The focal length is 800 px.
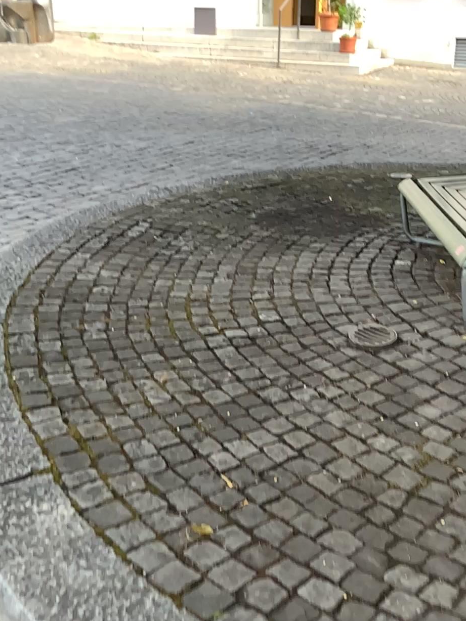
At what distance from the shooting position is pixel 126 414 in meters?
2.68

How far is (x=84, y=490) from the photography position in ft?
7.40

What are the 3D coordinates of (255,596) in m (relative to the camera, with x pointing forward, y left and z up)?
(1.88, -0.05, -0.66)

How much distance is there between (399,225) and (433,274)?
3.09 feet

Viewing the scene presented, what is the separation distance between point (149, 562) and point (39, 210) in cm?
335

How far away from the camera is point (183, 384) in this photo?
2910 mm

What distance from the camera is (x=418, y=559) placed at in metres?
2.02

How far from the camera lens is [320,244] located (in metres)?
4.54

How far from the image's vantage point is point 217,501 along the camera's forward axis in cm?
224

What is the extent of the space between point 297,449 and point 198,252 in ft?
6.66

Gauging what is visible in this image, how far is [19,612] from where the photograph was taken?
1.85 m

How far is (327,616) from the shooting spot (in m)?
1.83

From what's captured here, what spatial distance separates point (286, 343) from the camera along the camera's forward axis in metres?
3.27

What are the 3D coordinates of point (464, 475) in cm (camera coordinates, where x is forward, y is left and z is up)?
(236, -68, -49)

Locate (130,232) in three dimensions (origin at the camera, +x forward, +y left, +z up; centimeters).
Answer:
(462, 58, 44)
